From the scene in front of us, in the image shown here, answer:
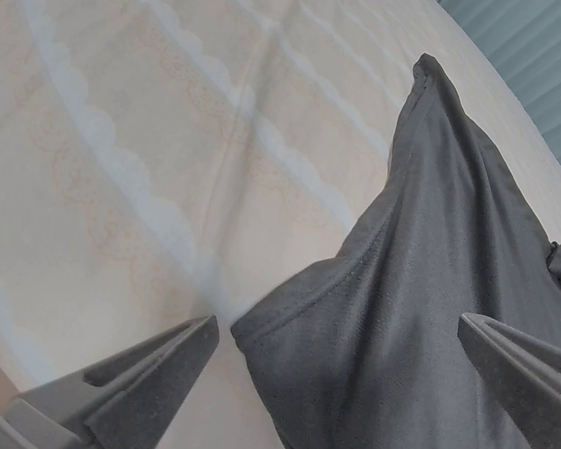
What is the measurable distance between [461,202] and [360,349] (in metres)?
0.161

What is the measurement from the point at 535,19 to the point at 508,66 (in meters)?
0.305

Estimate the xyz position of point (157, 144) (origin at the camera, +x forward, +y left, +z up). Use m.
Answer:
(0.117, 0.059, 0.036)

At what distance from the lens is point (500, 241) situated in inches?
8.06

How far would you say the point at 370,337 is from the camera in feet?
0.384

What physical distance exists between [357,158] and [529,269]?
0.268 metres

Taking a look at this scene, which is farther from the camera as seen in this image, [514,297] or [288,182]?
[514,297]

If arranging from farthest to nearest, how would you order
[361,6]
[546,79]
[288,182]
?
[546,79], [361,6], [288,182]

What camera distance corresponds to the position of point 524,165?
1.232 ft

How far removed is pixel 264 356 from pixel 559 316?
0.425 metres

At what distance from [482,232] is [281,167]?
0.629 feet

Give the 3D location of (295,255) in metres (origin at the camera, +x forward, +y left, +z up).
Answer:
(0.127, -0.007, -0.015)

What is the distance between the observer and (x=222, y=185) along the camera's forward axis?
0.406 feet

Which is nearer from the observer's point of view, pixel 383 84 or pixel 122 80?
pixel 122 80

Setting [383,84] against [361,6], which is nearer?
[383,84]

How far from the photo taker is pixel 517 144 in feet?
1.350

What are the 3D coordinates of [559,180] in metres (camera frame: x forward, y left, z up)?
(0.598, -0.991, 0.131)

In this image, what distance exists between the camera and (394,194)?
16.0 cm

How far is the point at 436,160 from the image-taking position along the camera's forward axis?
19.4 centimetres

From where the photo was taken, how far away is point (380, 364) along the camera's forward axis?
0.375 ft

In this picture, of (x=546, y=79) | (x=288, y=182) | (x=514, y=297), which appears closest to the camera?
(x=288, y=182)

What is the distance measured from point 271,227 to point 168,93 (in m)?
0.089

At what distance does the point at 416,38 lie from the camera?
1.075 feet
